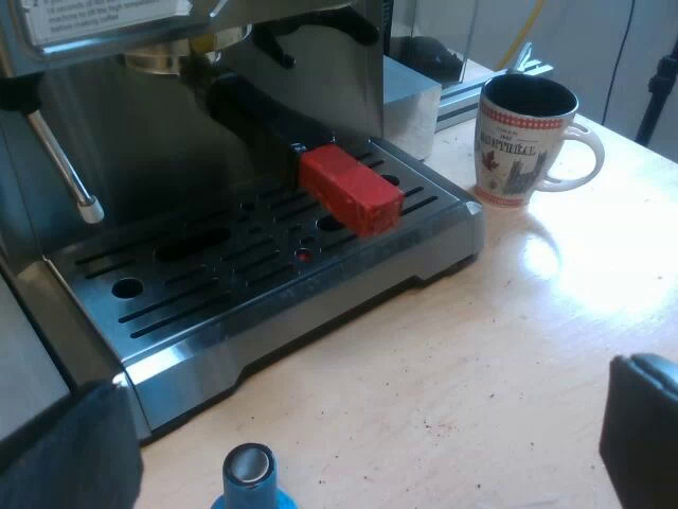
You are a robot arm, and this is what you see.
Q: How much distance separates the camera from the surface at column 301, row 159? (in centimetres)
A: 27.3 centimetres.
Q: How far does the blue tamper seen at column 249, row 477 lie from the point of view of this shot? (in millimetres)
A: 296 millimetres.
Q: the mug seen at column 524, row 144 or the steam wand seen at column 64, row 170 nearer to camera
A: The steam wand.
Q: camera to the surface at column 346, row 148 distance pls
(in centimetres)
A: 54.5 centimetres.
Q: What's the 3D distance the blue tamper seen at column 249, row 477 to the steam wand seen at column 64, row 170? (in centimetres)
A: 21.7 centimetres.
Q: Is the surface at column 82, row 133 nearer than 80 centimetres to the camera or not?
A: Yes.
